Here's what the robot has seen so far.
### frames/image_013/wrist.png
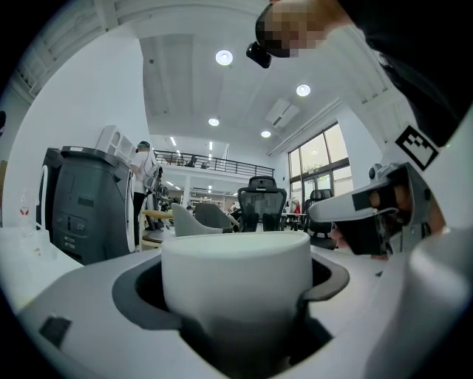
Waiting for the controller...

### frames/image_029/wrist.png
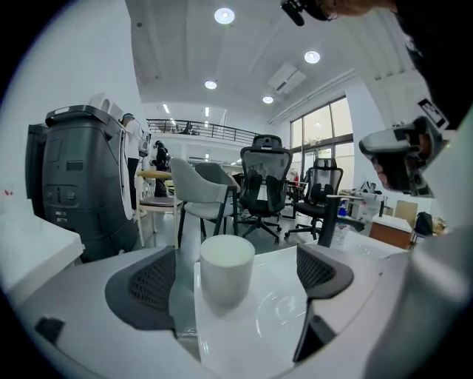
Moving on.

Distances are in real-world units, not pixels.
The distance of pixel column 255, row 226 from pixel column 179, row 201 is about 88 centimeters.
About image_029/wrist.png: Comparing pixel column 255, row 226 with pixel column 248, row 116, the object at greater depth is pixel column 248, row 116.
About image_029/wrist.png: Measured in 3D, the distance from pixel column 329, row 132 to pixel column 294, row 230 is 430 centimeters.
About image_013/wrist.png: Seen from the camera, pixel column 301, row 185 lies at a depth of 479 centimeters.
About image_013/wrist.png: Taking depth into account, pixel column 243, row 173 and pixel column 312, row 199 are 471 centimeters apart.
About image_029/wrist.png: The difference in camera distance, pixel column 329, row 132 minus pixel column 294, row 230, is 195 centimeters.
